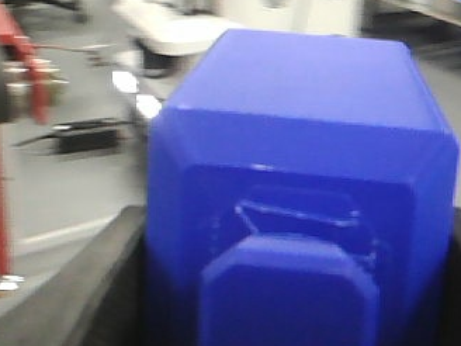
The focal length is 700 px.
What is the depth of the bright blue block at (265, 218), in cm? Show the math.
True size ~ 4.7 cm
Edges: (146, 210), (452, 233)
Apparent size = sqrt((452 - 146)**2 + (233 - 210)**2) = 307 px
Depth = focal length * true size / apparent size = 700 * 4.7 / 307 = 10.7 cm
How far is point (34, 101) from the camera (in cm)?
102.7
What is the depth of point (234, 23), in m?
2.110
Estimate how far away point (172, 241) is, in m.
0.104
